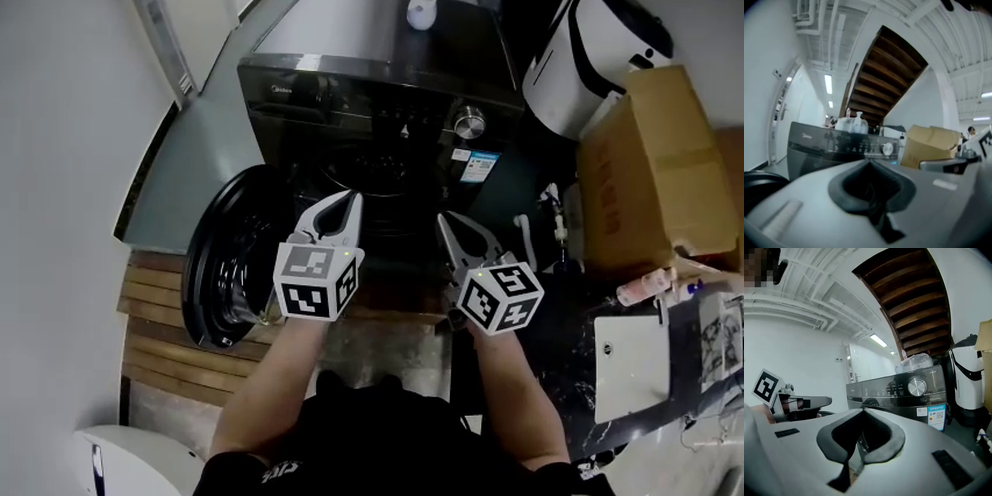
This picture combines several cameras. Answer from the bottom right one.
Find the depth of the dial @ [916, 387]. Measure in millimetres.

228 mm

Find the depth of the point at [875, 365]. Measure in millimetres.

3090 mm

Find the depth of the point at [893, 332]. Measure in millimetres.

1881 mm

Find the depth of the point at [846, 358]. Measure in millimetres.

1897 mm

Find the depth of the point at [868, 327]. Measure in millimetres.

1895 mm

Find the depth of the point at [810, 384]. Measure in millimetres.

1098 mm

